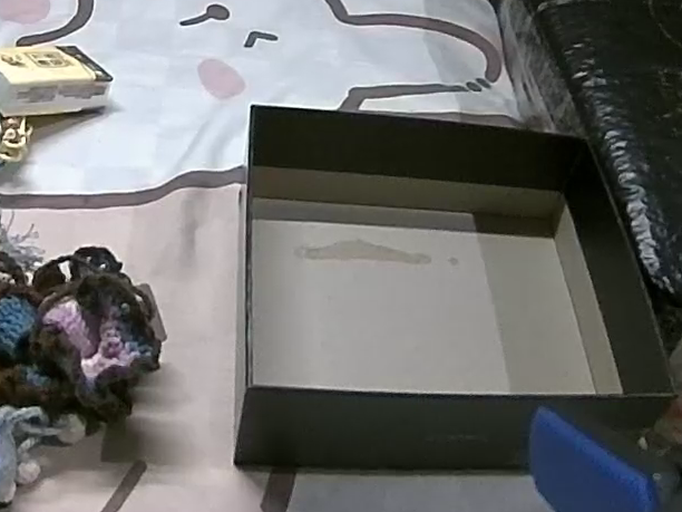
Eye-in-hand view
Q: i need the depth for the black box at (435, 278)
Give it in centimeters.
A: 45.0
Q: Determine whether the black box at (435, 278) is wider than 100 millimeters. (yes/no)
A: yes
